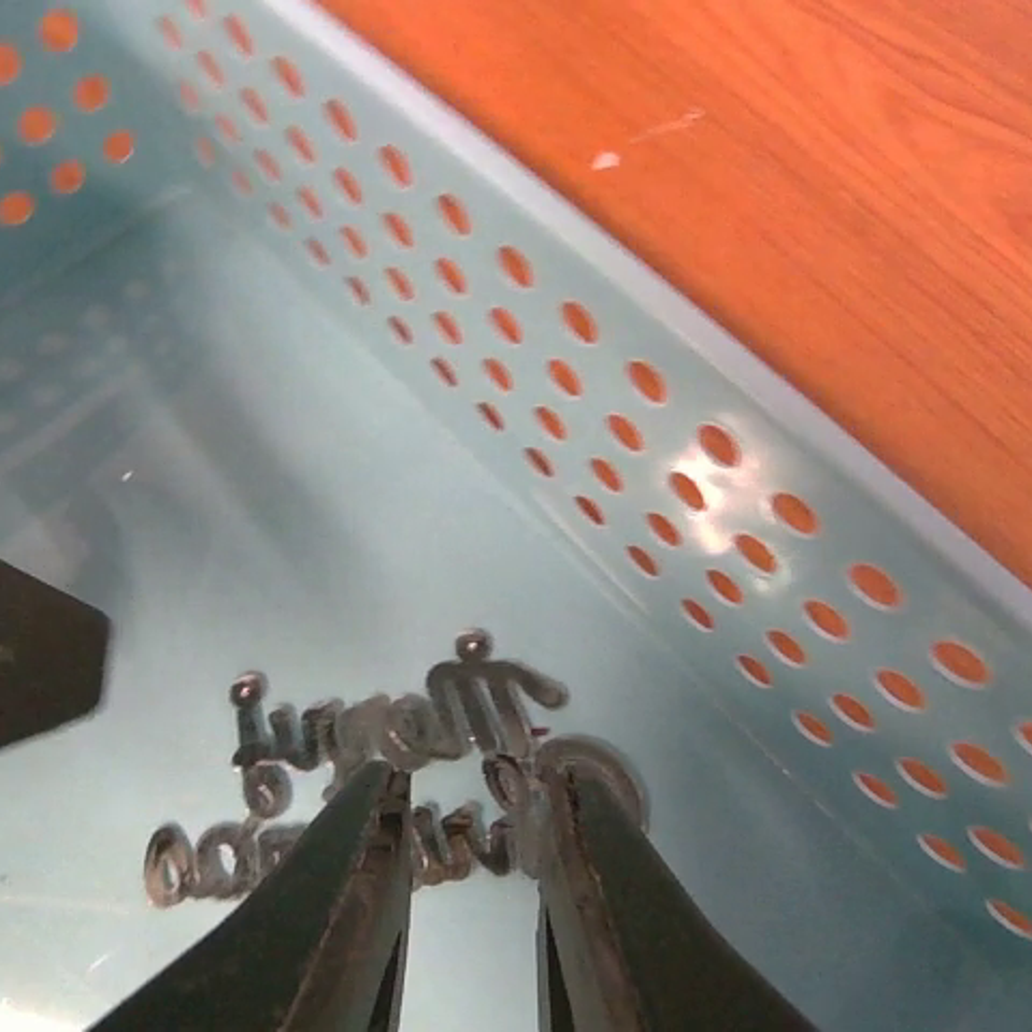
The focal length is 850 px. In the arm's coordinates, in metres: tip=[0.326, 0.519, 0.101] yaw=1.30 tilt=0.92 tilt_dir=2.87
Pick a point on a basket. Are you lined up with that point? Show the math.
Basket: pixel (168, 302)
Where the gripper would land, going straight down: (486, 842)
Error right in the image ≈ -0.082 m
Error up in the image ≈ 0.130 m
Image right, in the arm's axes = (cos(yaw), sin(yaw)) = (cos(1.30), sin(1.30)) = (0.267, 0.964)
Image up, in the arm's axes = (-sin(yaw), cos(yaw)) = (-0.964, 0.267)
Move = error right × image right + error up × image up = -0.082 × (0.267, 0.964) + 0.130 × (-0.964, 0.267) = (-0.147, -0.044) m
New position = tip + move = (0.326, 0.519) + (-0.147, -0.044) = (0.179, 0.475) m
Distance to move = √((-0.147)² + (-0.044)²) = 0.153 m
Lined up (within 0.02 m)? 0.153 ≥ 0.02, so no
